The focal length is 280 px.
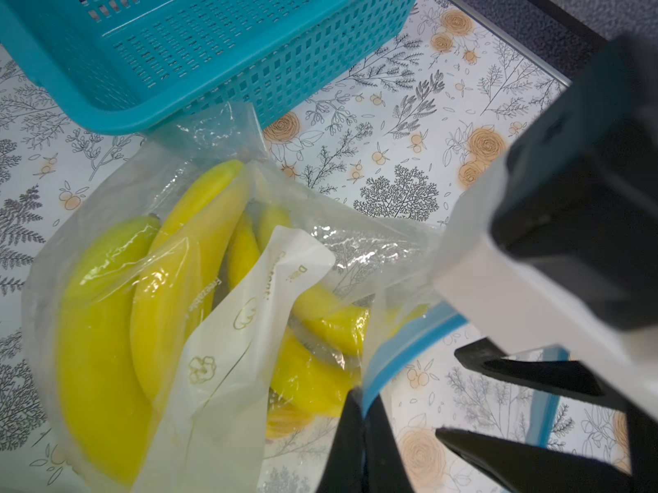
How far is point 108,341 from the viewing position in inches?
6.26

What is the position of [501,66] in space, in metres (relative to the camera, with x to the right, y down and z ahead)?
(0.208, -0.203, 0.310)

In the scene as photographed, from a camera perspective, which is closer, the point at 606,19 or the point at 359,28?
the point at 359,28

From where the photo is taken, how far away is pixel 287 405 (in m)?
0.18

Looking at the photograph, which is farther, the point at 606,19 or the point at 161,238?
the point at 606,19

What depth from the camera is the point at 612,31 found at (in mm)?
294

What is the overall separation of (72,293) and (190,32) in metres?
0.30

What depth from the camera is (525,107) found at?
0.29 m

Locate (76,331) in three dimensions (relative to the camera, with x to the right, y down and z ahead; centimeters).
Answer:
(-12.8, 4.1, 15.8)

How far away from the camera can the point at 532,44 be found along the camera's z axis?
0.36m

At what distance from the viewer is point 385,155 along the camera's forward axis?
0.914ft

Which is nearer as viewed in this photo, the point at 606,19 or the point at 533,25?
the point at 606,19

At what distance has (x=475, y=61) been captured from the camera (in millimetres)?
313

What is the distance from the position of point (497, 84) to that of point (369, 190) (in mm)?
203

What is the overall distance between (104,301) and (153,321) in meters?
0.03

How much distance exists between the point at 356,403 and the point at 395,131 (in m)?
0.26

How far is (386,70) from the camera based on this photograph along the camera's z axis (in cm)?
31.0
